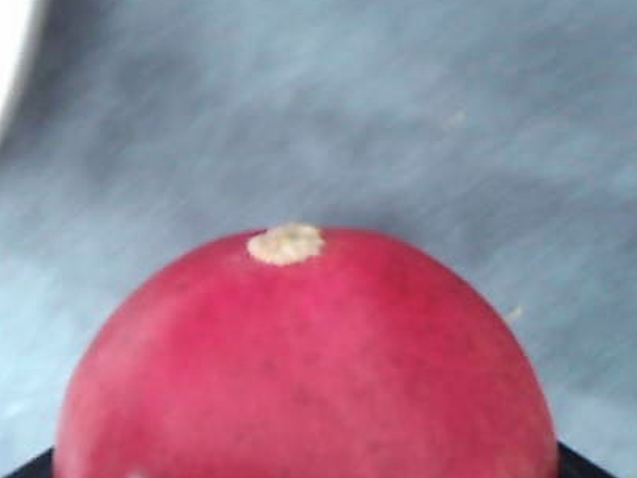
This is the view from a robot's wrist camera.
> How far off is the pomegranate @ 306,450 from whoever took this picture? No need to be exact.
79 millimeters.
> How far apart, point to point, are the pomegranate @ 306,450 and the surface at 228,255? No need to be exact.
32 millimeters.
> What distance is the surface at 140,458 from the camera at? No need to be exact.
83 millimeters.
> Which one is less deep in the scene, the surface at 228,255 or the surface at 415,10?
The surface at 228,255.
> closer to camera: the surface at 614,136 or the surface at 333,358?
The surface at 333,358.
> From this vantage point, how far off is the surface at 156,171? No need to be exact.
150 millimeters.
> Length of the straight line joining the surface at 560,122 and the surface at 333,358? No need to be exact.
73 millimeters.
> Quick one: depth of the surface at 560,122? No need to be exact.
133 millimeters.
